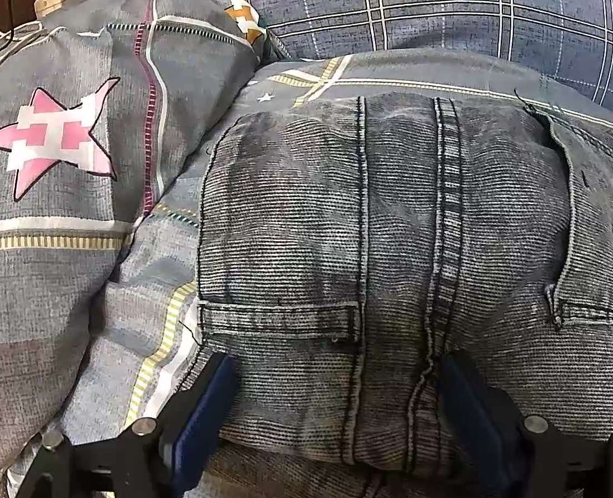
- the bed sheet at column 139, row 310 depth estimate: 15.7 cm
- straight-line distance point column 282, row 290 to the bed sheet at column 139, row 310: 8.9 cm
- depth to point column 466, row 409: 7.7 cm
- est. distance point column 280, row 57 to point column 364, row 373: 41.6 cm
